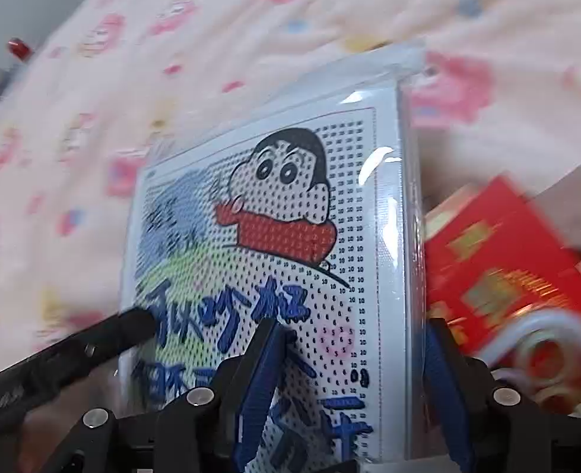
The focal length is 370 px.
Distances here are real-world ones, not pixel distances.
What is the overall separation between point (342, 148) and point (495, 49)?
144 millimetres

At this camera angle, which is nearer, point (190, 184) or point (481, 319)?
point (481, 319)

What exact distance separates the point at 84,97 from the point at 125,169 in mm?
169

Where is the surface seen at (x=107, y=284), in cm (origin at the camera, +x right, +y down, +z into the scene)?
(-13.3, 3.4, 23.8)

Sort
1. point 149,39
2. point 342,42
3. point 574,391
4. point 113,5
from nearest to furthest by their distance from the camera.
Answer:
point 574,391, point 342,42, point 149,39, point 113,5

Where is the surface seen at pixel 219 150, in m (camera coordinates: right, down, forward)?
(-0.037, -0.043, 0.179)

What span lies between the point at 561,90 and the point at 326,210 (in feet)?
0.526

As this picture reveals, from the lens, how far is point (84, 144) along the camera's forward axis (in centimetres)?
30.8

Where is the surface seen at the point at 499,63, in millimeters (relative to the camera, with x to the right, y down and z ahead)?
(123, -106, 177)

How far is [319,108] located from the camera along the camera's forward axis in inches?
5.70

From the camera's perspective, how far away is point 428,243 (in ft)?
0.396

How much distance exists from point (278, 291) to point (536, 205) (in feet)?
0.370

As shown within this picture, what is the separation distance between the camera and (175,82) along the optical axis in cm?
27.4

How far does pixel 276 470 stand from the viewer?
122 millimetres

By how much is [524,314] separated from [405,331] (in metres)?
0.038

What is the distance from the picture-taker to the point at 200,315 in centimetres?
16.0

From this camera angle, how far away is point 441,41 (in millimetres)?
199

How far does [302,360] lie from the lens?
0.125 m

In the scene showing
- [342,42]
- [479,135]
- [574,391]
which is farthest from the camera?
[342,42]

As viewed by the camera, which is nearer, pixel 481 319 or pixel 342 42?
pixel 481 319

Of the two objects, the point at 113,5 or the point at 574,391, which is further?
the point at 113,5

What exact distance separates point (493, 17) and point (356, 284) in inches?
8.22

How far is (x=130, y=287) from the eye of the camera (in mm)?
204
